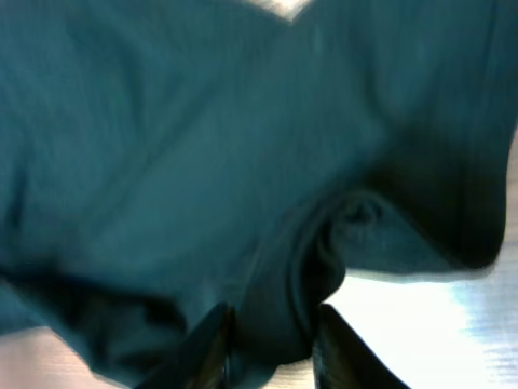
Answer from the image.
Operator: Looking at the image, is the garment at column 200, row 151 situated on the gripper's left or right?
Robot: left
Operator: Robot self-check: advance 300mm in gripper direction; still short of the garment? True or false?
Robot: false
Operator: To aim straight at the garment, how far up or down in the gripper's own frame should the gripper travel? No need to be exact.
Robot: 4mm up
